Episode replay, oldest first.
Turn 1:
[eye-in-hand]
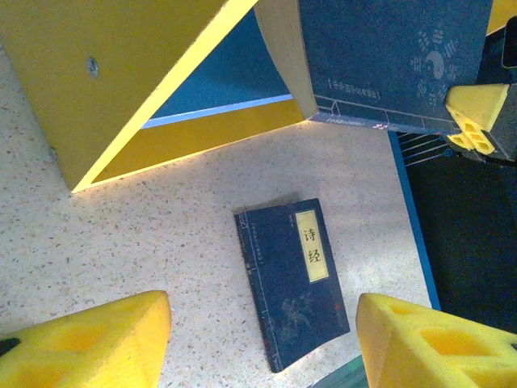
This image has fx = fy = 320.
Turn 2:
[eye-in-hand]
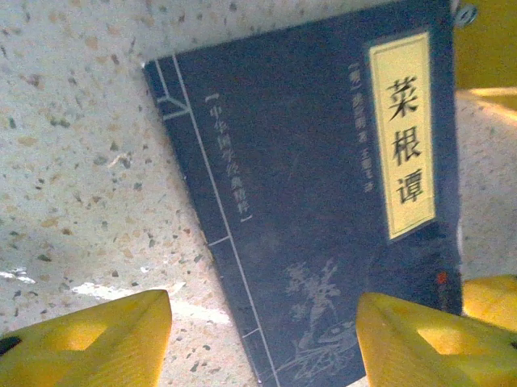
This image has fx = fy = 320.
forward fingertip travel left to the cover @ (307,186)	0.051 m
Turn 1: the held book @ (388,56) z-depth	0.189 m
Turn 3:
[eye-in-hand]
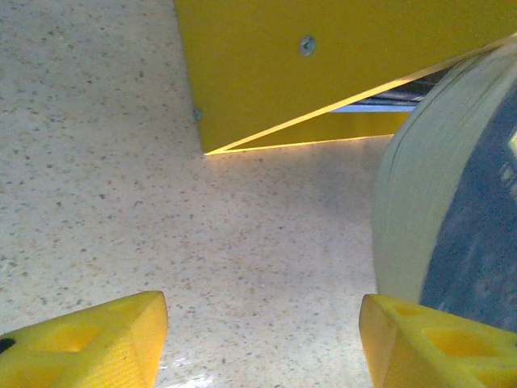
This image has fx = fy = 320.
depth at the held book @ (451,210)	0.131 m
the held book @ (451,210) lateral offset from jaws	0.079 m to the right
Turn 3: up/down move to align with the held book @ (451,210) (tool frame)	0.007 m up
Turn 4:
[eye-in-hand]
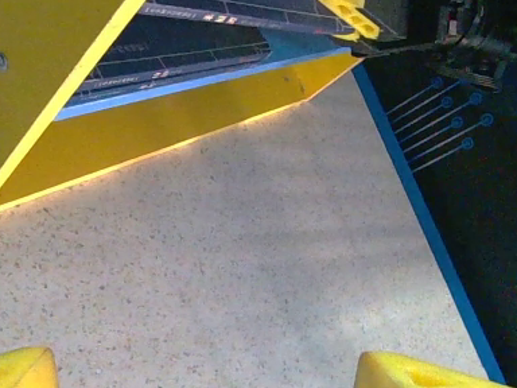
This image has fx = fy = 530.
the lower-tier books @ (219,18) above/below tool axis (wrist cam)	0.023 m up
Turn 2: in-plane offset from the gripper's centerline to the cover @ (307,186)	0.018 m to the right, then 0.016 m up
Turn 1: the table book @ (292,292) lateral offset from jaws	0.037 m to the right
